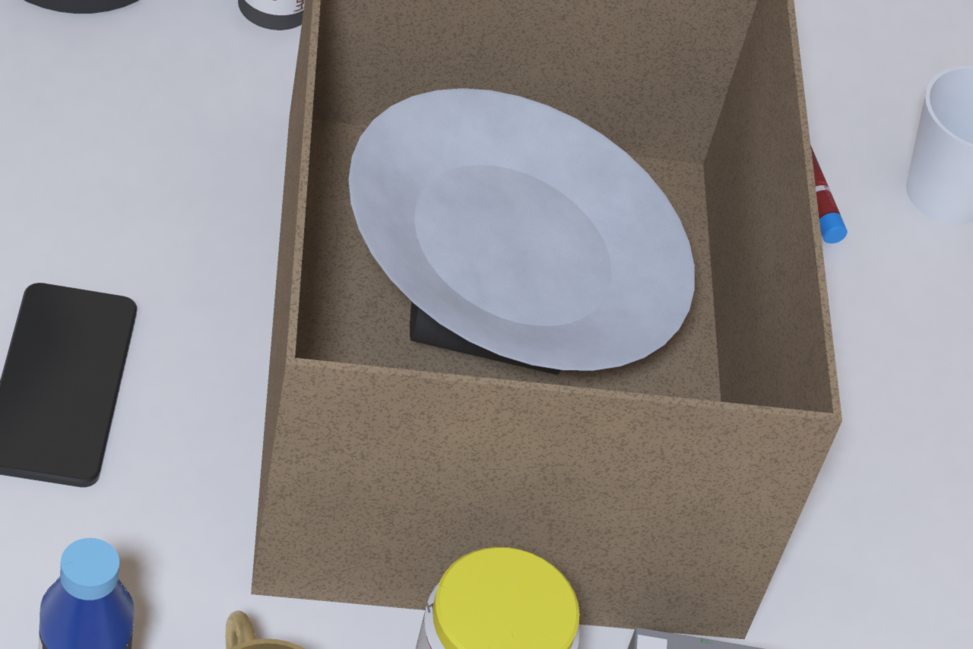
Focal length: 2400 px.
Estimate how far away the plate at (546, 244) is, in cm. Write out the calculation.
True size ≈ 23.0 cm
Edges: (362, 134), (681, 324)
Size in the image = √((681 − 362)² + (324 − 134)²) = 371 px
Distance from the camera = focal length × true size / size in the image = 2400 × 23.0 / 371 = 148.8 cm
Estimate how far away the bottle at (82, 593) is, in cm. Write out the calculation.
True size ≈ 4.4 cm
Edges: (45, 593), (128, 593)
Size in the image = 128 − 45 = 83 px
Distance from the camera = focal length × true size / size in the image = 2400 × 4.4 / 83 = 127.2 cm
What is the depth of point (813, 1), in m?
1.844
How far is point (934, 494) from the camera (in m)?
1.552
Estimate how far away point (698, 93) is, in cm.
165.3
